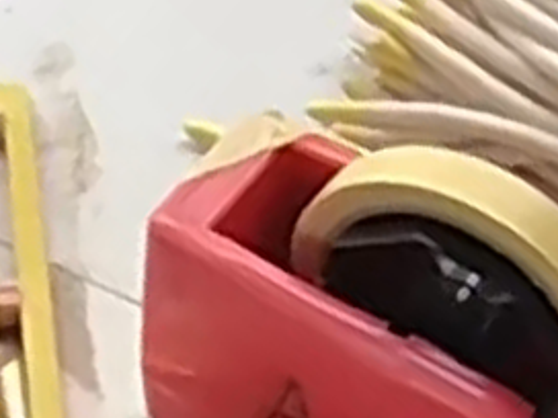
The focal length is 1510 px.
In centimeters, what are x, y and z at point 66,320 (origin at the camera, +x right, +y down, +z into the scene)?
(-7.1, 3.7, 50.9)

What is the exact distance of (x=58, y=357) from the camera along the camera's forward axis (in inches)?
19.56

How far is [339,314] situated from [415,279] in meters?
0.025

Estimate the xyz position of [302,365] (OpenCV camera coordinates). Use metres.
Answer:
(0.006, 0.042, 0.400)

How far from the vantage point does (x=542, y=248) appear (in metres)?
0.368

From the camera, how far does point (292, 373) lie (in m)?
0.403

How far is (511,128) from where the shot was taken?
535 mm

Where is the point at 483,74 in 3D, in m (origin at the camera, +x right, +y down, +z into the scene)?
(0.074, -0.049, 0.549)

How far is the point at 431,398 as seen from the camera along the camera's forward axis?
38.4 cm

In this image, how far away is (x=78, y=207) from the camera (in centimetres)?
55.1

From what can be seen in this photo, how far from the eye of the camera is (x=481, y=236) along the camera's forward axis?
375 millimetres

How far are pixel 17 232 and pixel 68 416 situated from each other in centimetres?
8.3

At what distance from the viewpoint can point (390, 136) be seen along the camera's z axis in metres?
0.553

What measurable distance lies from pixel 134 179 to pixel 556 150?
0.517ft

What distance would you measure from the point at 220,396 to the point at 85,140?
18.1 centimetres

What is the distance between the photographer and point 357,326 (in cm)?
39.4
